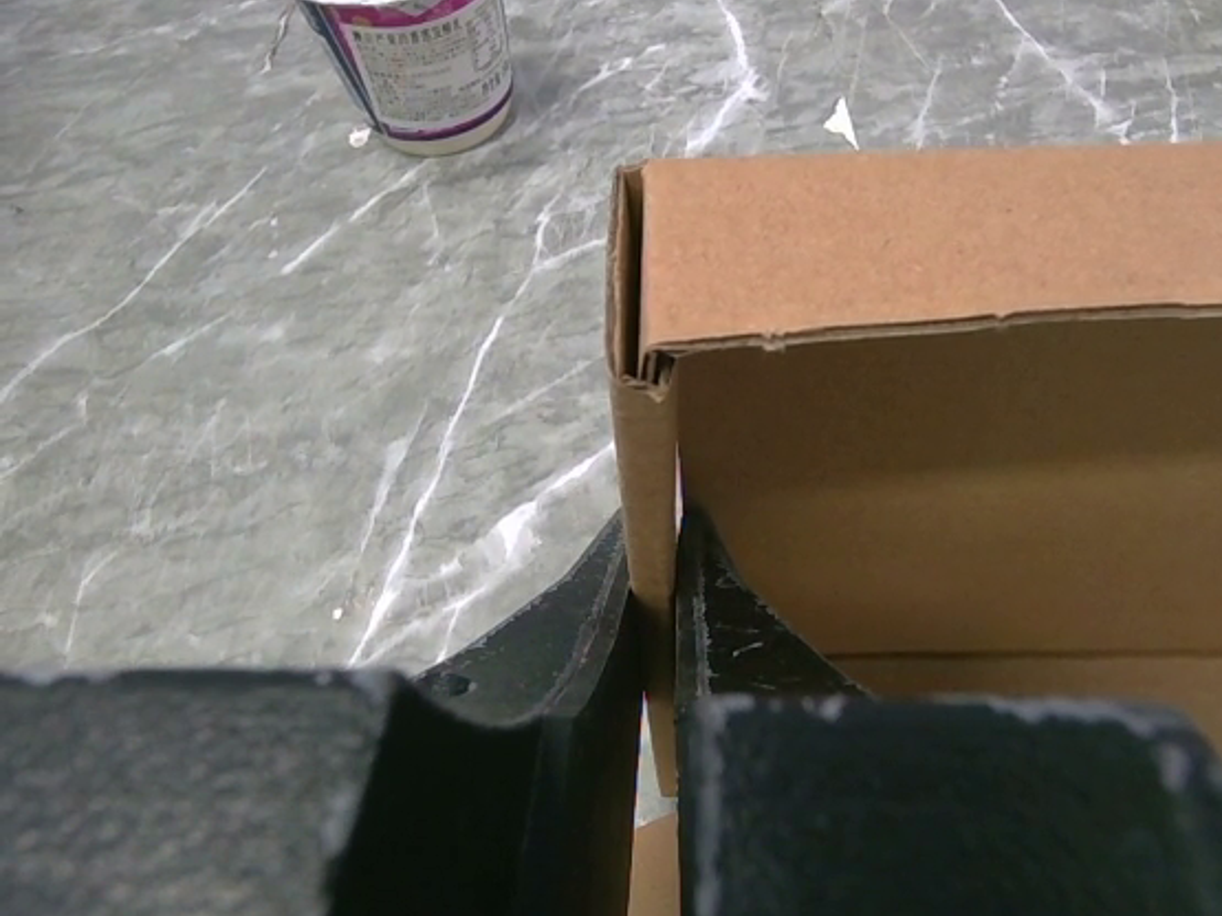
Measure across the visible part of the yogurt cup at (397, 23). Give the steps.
Real size ~ 5.9 cm
Edges: (316, 30), (505, 15)
Size in the image = sqrt((505 - 316)**2 + (30 - 15)**2) = 190 px
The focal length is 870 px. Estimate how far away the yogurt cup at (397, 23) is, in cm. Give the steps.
Distance = focal length * real size / size in the image = 870 * 5.9 / 190 = 27.0 cm
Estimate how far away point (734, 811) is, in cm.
3.1
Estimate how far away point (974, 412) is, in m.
0.12
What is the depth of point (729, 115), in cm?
31.4
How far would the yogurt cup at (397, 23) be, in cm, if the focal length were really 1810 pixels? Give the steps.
Distance = focal length * real size / size in the image = 1810 * 5.9 / 190 = 56.2 cm
